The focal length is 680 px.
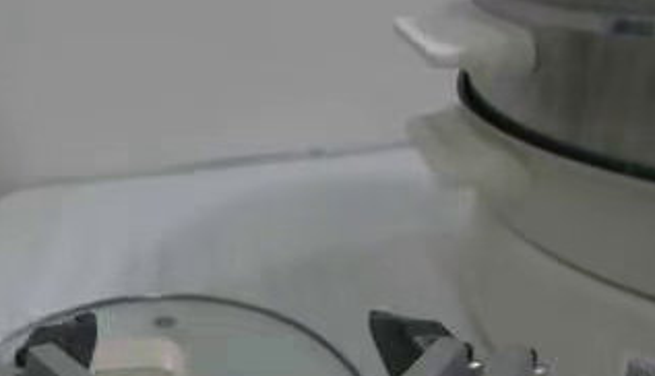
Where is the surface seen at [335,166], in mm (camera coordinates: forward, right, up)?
(670, 5, 21)

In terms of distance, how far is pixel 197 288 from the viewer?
0.486 metres

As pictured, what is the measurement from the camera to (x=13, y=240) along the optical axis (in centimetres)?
55.1

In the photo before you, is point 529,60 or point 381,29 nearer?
point 529,60

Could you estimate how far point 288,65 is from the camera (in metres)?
0.651

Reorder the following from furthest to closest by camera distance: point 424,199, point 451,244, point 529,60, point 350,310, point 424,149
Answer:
1. point 424,199
2. point 451,244
3. point 350,310
4. point 424,149
5. point 529,60

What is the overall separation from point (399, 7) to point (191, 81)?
207mm

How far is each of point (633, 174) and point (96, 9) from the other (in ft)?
1.562

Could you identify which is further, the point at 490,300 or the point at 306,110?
the point at 306,110

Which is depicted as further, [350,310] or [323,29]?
[323,29]

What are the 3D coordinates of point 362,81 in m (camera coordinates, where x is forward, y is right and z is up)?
(0.672, 0.031, 0.103)

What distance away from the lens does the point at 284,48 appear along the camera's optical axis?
0.643 metres

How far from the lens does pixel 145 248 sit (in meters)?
0.536

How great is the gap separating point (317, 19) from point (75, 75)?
0.235 metres

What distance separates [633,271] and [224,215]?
0.350 metres

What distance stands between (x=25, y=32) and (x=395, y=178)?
0.369 metres

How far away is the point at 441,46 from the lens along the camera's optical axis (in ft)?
1.051

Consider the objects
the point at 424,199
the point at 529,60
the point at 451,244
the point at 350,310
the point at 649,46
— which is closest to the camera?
the point at 649,46

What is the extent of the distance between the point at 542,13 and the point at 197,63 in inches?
15.61

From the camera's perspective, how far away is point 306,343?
0.421 metres

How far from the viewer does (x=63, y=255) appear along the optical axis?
20.78 inches

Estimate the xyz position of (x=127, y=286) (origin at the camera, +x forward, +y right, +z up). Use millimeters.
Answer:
(486, -148, -73)

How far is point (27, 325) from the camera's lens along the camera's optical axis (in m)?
0.443
